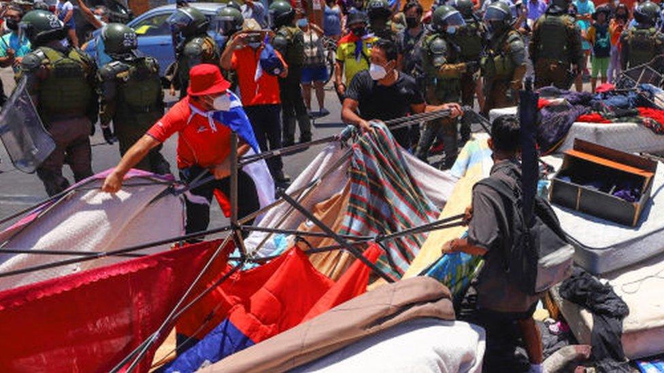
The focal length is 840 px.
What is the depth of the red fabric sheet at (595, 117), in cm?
717.2
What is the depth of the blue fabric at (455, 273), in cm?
433.6
